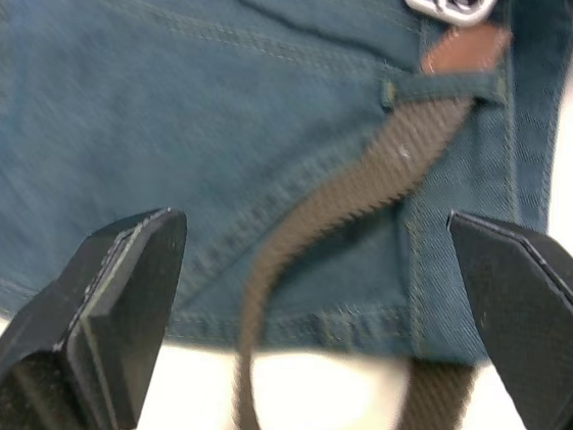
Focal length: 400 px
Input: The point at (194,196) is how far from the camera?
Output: 0.186 m
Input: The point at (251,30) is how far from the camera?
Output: 0.204 m
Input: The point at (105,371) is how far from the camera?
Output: 0.063 m
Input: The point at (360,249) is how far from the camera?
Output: 0.169 m
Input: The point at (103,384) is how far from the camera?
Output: 0.064 m
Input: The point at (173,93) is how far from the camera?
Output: 0.199 m
